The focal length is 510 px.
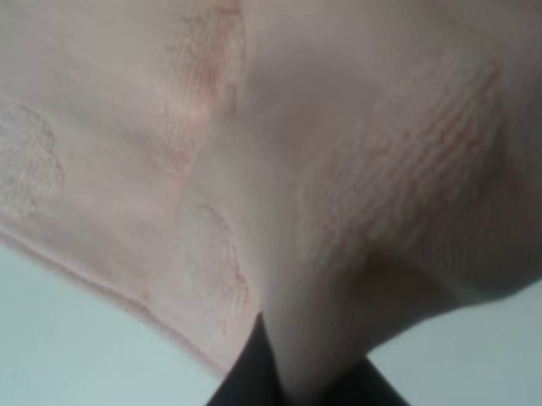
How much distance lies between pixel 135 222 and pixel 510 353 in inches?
4.98

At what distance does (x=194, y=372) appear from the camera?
0.181 m

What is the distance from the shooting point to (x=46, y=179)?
17.1 centimetres

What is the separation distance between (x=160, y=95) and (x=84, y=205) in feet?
0.155

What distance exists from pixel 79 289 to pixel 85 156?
48 millimetres

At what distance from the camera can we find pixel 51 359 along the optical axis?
18.8cm

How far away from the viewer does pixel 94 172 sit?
16.9cm

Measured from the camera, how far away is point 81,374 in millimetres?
188

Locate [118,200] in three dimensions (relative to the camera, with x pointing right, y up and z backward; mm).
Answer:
(-51, 0, -171)

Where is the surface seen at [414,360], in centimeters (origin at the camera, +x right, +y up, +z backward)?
(4.6, -5.2, -16.7)

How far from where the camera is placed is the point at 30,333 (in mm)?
188

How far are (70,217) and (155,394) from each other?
0.227ft

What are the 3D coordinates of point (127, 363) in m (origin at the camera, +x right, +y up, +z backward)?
(-0.051, -0.058, -0.183)

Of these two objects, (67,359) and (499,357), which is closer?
(499,357)

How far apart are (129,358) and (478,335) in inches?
4.61

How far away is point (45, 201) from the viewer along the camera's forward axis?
6.81 inches

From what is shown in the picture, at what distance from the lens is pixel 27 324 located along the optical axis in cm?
18.7

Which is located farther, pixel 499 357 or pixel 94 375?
pixel 94 375

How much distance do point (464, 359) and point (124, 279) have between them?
4.51 inches

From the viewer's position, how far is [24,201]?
0.173m
